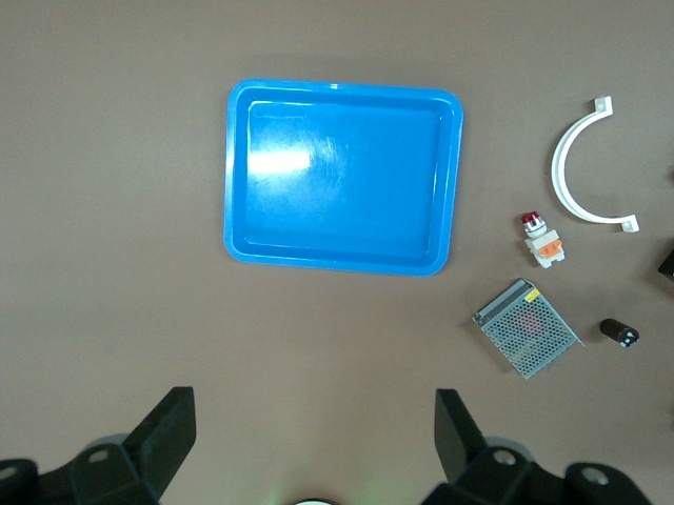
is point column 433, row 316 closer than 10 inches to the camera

nope

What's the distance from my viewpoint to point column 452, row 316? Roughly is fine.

25 inches

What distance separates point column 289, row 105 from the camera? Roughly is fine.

24 inches

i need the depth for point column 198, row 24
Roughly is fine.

23 inches

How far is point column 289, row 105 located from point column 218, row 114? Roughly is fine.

4 inches

